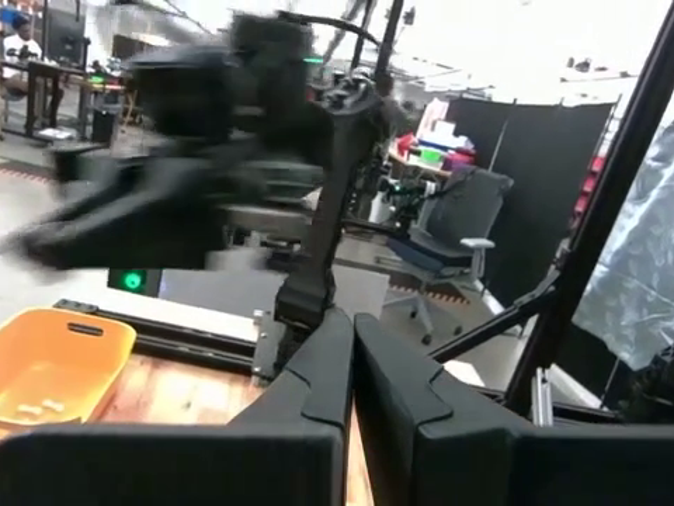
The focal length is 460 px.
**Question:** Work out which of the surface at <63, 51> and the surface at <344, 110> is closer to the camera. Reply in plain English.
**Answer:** Going with the surface at <344, 110>.

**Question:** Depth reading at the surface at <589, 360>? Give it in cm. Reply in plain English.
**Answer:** 272 cm, roughly.

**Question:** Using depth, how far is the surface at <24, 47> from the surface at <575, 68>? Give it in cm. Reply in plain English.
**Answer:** About 559 cm, straight-line.

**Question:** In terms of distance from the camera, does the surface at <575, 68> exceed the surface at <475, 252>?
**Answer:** yes

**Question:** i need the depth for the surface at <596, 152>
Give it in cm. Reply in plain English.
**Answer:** Looks like 303 cm.

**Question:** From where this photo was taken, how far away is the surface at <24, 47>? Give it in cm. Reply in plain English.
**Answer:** It's 462 cm away.

